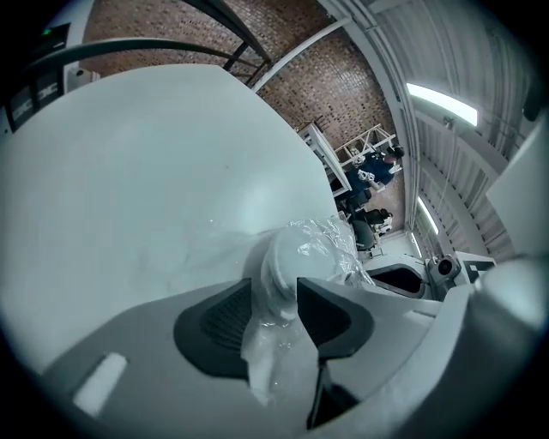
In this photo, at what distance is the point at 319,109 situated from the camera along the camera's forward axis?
2.017 meters

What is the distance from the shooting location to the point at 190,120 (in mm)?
133

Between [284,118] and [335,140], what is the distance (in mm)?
1221

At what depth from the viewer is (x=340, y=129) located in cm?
228.4

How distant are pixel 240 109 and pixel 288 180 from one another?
201mm

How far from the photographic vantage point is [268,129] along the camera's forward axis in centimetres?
29.9

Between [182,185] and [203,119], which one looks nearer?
[182,185]

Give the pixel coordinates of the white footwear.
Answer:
(279,262)

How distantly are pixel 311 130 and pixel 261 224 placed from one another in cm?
154.6

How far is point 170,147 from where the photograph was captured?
10.5 centimetres

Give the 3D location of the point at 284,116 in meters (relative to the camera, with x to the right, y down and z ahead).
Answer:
(0.208, -1.998, 2.205)

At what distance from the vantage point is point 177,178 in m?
0.104

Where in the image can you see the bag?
(330, 243)

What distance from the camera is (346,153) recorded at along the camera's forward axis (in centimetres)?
265.4

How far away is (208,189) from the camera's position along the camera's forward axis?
4.98 inches

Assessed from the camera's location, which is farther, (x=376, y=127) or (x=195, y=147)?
(x=376, y=127)

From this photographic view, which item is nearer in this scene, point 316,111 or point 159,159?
point 159,159

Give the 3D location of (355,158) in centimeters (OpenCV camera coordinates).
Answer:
(160.7, -114.7, 218.6)

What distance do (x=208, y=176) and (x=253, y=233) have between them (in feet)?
0.272
